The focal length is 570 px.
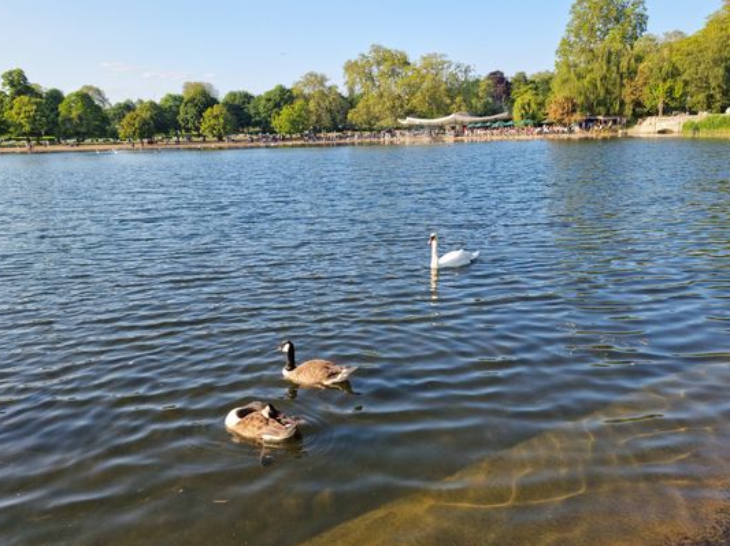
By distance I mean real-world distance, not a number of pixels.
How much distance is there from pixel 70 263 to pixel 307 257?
25.3ft

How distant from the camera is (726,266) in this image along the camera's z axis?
50.9 feet

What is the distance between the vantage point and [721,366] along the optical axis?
30.5ft

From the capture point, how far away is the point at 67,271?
1731cm

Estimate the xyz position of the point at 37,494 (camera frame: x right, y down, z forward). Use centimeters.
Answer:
(-386, 262, 663)

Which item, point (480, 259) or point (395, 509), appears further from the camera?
point (480, 259)

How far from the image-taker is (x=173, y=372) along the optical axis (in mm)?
9873

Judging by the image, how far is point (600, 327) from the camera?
444 inches

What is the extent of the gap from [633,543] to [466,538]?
155 centimetres

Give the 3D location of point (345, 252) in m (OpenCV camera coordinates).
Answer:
(-0.64, -0.69, 19.14)

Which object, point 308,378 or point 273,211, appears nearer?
point 308,378

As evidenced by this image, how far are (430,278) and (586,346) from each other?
231 inches

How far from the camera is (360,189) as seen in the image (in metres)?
38.7

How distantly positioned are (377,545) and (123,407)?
4.99 meters

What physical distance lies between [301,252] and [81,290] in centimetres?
691

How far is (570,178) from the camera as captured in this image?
3869cm

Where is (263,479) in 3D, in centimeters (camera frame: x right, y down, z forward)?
(-121, 247, 678)

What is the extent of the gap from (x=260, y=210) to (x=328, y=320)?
18497mm

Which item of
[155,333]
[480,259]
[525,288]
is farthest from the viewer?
[480,259]

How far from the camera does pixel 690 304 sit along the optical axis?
1248 cm

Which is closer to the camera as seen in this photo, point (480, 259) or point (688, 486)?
point (688, 486)

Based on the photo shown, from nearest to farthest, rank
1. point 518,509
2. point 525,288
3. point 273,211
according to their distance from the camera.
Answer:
point 518,509 < point 525,288 < point 273,211

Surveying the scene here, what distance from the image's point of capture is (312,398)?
348 inches
